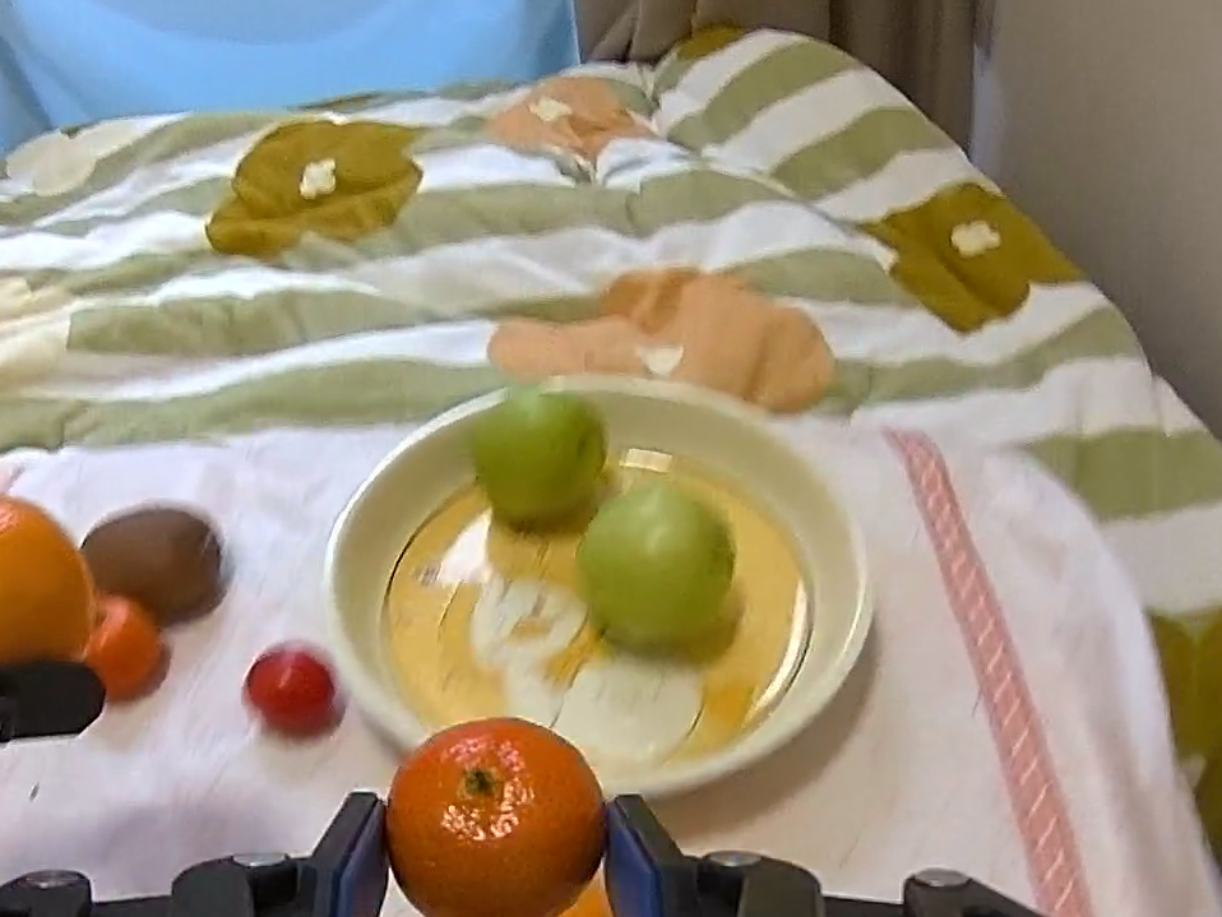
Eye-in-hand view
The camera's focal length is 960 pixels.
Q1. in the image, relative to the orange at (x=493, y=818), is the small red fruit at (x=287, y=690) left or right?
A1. left

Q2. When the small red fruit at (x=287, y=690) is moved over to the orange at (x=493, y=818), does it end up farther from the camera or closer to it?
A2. closer

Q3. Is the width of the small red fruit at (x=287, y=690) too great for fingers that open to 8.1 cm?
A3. no

